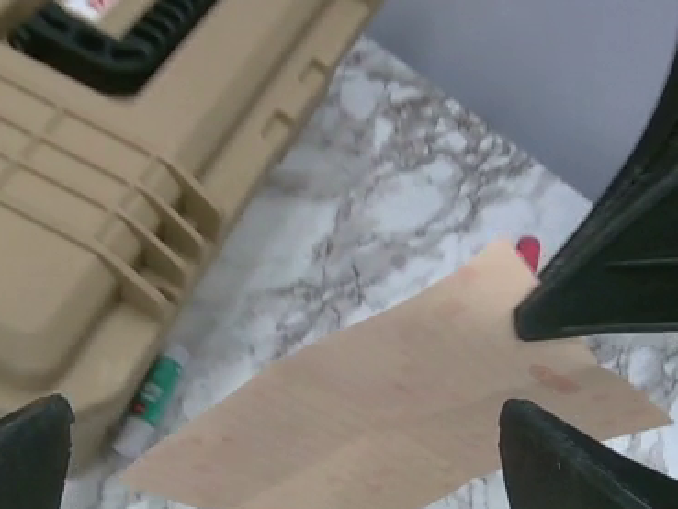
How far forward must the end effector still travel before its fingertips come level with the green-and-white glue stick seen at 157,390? I'd say 19.4 centimetres.
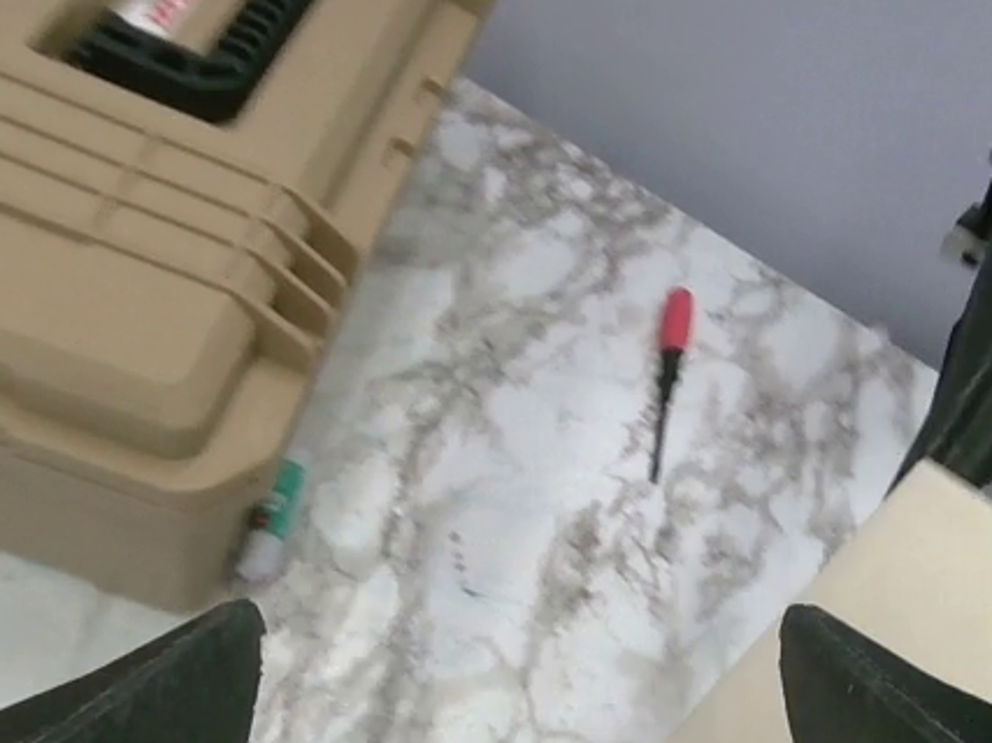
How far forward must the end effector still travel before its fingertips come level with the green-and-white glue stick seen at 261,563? I'd say 21.6 centimetres.
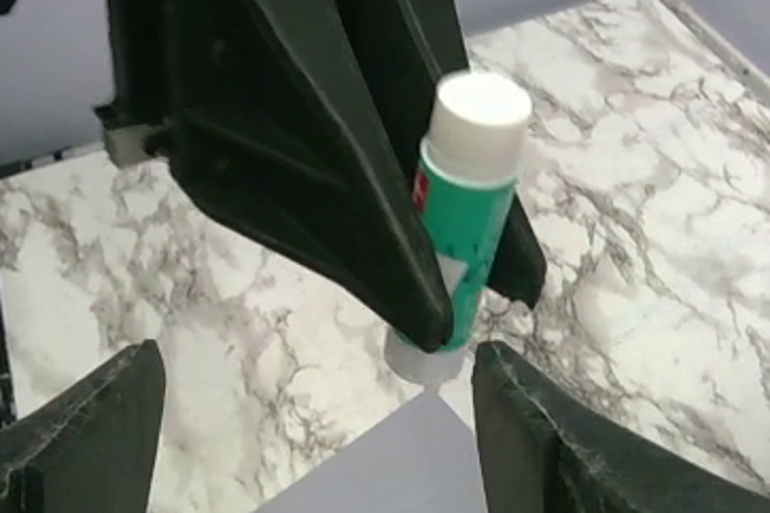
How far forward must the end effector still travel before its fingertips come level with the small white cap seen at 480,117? I'd say 3.2 centimetres.
